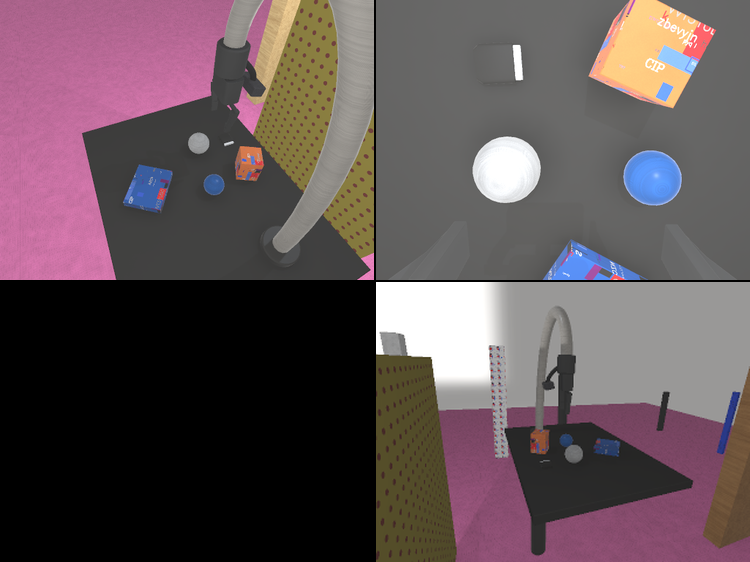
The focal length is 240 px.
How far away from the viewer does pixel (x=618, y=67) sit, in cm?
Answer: 17 cm
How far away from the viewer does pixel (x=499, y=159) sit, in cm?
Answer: 21 cm
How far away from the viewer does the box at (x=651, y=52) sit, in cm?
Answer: 17 cm
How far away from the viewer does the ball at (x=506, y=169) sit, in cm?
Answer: 21 cm
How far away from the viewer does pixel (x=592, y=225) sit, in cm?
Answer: 30 cm
